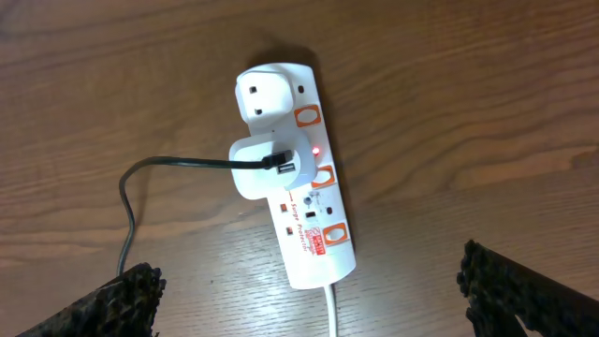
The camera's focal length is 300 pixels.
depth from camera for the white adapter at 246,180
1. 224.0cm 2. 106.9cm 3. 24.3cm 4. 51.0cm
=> 3
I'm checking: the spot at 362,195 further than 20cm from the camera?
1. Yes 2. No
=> 1
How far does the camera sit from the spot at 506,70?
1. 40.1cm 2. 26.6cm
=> 2
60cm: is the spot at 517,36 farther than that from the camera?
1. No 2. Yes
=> 1
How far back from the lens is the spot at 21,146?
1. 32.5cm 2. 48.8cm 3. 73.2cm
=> 1
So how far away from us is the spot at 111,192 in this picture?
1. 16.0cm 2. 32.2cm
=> 2
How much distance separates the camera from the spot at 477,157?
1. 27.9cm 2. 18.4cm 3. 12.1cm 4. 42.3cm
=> 1
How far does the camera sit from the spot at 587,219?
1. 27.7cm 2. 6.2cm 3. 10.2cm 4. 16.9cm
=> 1
